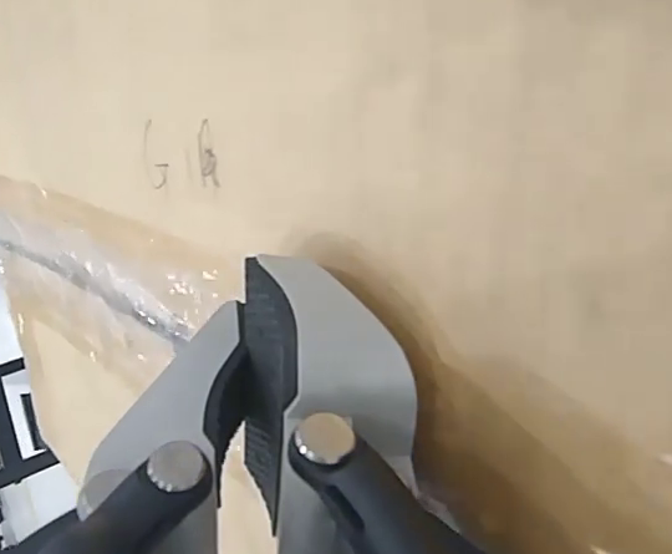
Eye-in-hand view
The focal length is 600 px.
the spot at column 406, row 136 or the spot at column 116, row 21 farther away: the spot at column 116, row 21
the spot at column 6, row 450 or the box located at column 548, row 47 farther away: the spot at column 6, row 450
the spot at column 417, row 164 or the spot at column 140, row 42 farther away: the spot at column 140, row 42
the spot at column 420, row 387 or the spot at column 574, row 178 farther away: the spot at column 420, row 387
dist the spot at column 406, row 136 to the box located at column 548, row 47: 0.9 in
